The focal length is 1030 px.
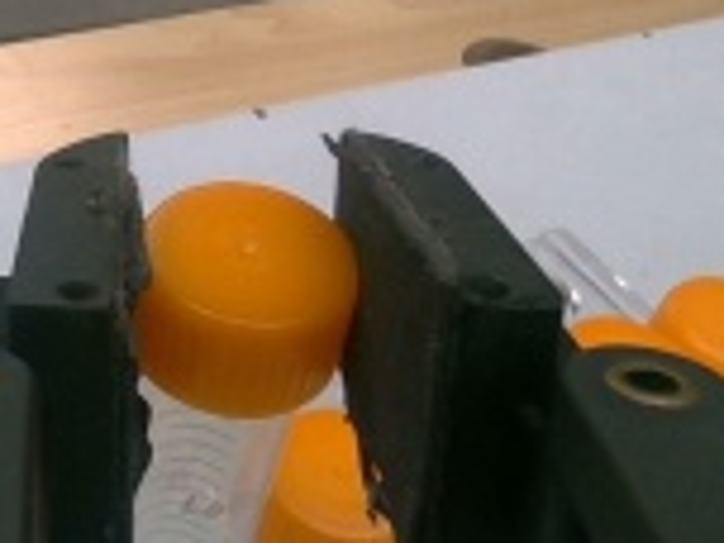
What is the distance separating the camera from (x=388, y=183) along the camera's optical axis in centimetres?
9.9

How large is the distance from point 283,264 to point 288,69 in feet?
1.186

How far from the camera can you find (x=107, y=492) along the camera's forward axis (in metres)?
0.081

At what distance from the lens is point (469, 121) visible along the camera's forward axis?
1.363 ft

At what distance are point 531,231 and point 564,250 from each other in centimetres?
1.3

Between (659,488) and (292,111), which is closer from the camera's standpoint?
(659,488)

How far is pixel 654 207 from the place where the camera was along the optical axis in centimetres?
39.9

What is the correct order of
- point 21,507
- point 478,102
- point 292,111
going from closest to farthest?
point 21,507 < point 292,111 < point 478,102

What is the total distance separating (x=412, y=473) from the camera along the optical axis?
88 mm

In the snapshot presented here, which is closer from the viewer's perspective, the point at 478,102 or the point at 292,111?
the point at 292,111

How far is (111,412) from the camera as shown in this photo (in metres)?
0.079

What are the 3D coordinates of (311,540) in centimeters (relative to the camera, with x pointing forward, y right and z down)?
(11.0, -0.6, 2.8)

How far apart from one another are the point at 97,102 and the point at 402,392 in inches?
13.48

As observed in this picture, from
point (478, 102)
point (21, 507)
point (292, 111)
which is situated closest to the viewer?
point (21, 507)

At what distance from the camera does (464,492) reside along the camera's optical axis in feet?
0.281

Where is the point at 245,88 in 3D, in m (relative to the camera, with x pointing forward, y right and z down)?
(0.435, -0.049, -0.078)

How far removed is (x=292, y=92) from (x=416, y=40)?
80 millimetres

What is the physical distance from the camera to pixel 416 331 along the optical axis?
8.7 cm

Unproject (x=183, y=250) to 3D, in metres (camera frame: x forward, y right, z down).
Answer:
(0.100, -0.017, -0.002)

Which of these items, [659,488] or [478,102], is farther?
[478,102]

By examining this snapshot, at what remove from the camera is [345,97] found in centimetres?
40.9

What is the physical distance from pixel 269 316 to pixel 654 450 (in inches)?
1.45
